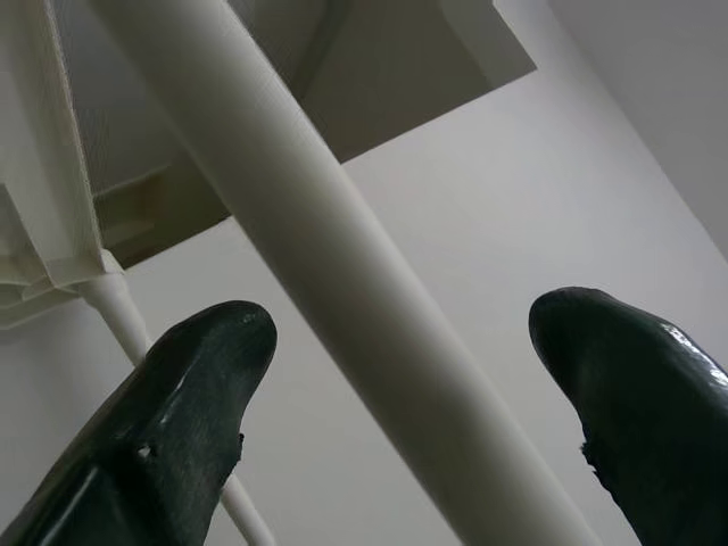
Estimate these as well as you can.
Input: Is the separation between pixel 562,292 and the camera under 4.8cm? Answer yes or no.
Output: no
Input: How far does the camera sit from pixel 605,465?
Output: 7.5cm
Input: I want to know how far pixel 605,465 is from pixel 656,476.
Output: 1.1cm
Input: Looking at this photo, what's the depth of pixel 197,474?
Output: 6.7cm
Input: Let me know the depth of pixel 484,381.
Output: 9.5cm
